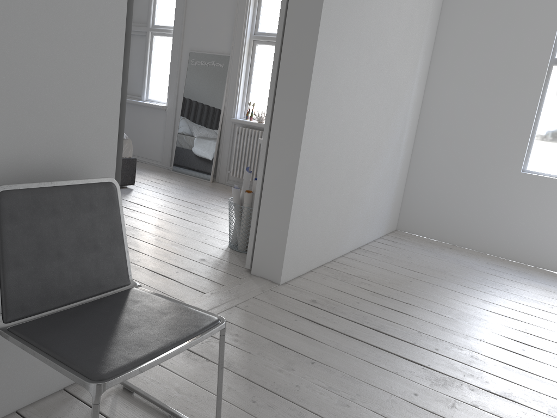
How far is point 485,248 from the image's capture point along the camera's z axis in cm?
451

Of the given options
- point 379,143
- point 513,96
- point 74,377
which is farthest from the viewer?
point 513,96

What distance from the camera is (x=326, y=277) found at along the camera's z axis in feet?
10.7

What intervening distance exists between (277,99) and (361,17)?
0.83 meters

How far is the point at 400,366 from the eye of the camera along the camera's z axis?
2253 millimetres

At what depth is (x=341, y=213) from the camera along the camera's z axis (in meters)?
3.60

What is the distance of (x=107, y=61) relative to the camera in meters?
1.58

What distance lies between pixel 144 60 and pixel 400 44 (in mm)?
4076

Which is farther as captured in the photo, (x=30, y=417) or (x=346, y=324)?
(x=346, y=324)

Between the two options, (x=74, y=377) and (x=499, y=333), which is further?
(x=499, y=333)

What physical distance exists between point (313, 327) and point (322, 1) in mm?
1767

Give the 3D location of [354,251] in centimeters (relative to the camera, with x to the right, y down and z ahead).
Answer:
(63, 36, 398)

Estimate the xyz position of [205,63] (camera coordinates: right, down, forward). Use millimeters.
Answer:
(-896, -1768, 5952)

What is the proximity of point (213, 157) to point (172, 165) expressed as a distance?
82 cm

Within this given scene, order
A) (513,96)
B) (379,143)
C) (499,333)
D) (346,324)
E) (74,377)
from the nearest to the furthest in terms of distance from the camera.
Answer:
(74,377)
(346,324)
(499,333)
(379,143)
(513,96)

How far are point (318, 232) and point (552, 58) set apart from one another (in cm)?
265

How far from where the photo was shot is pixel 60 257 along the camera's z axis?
141 centimetres

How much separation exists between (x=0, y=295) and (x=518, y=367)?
2.30m

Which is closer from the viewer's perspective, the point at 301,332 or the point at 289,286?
the point at 301,332

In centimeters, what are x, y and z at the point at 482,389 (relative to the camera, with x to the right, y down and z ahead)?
(91, 81, 216)

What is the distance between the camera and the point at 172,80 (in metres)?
6.27

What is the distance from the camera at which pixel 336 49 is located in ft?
9.57

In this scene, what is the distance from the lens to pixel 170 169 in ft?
21.2
